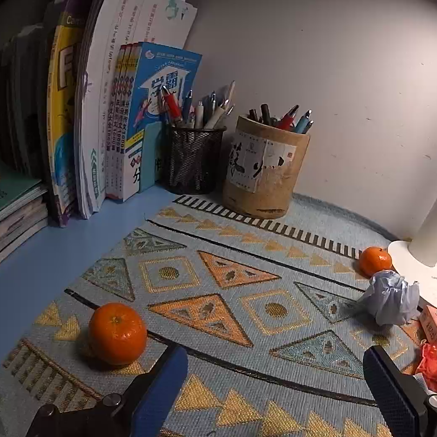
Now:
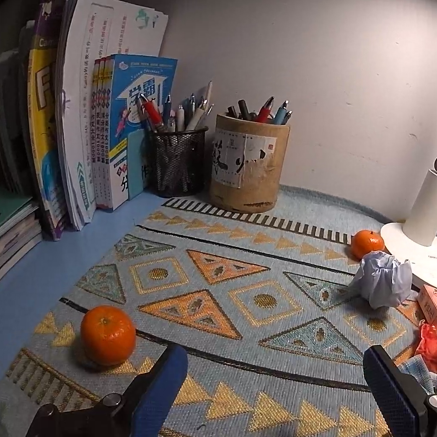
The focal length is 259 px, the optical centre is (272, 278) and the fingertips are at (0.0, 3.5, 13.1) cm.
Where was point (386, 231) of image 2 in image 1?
[392, 249]
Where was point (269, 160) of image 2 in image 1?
[287, 168]
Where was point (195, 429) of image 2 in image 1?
[204, 435]
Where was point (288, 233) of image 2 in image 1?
[298, 243]
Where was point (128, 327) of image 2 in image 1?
[140, 327]
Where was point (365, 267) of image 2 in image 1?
[375, 285]
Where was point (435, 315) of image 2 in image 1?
out of view
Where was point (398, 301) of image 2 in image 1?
[403, 320]
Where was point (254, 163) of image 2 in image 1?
[272, 169]
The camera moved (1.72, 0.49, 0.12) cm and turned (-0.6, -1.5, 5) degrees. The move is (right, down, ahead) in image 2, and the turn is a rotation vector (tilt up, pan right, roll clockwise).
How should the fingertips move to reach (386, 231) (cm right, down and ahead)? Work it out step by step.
In image 1: (392, 249)
Lens distortion: too large to triangulate
Depth ≈ 32.6 cm
Right of the camera ≈ 15.5 cm
Down from the camera ≈ -6.4 cm
From the fingertips = (right, down, depth) - fingertips = (15.5, -6.4, 32.6) - (0.0, 3.5, 13.1) = (15.5, -9.9, 19.5) cm
Would closing now pinch that exact spot? no
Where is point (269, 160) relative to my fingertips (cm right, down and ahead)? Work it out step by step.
In image 1: (287, 168)
Lens distortion: large, but it mostly cancels out here
Corrected for the turn = (287, 168) rotated by (0.6, 1.5, -5) degrees = (284, 163)
Parallax in x = 284 - 269 = 15 px
Pixels from centre = 284 - 272 = 12 px
Depth = (focal length × move right - pixels from centre × move ahead) / parallax = (259 × 1.72 - 12 × 0.12) / 15 = (445.48 - 1.44) / 15 = 444.04 / 15 = 29.6 cm
Right of the camera ≈ -0.4 cm
Down from the camera ≈ -14.6 cm
From the fingertips = (right, down, depth) - fingertips = (-0.4, -14.6, 29.6) - (0.0, 3.5, 13.1) = (-0.4, -18.1, 16.5) cm
Would closing now pinch that exact spot? no
